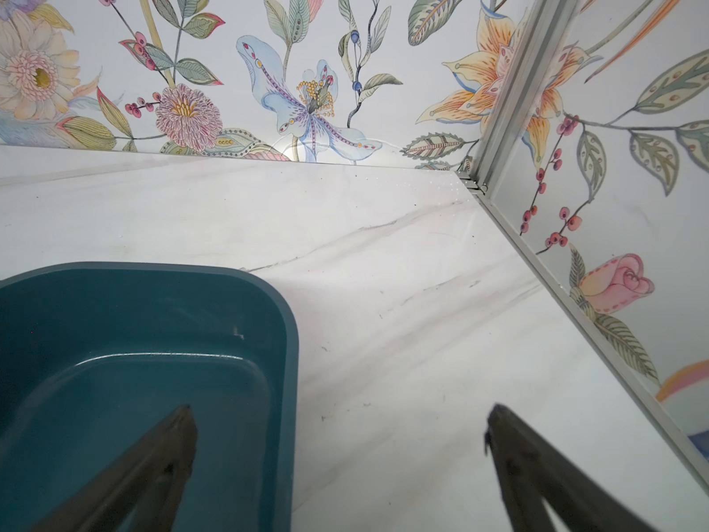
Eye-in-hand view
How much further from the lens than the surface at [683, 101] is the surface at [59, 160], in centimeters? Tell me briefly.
Approximately 8.6 centimetres.
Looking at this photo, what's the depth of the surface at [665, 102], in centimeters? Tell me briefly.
Roughly 27.3 centimetres from the viewpoint.
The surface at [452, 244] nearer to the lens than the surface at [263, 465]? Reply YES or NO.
NO
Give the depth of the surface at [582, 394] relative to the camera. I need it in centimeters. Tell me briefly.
22.2 centimetres from the camera.
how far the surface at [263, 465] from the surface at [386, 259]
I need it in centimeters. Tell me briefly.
Looks like 19.2 centimetres.
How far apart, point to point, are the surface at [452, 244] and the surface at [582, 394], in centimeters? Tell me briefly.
Estimated: 16.0 centimetres.
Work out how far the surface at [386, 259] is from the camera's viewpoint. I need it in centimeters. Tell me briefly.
Somewhere near 29.7 centimetres.
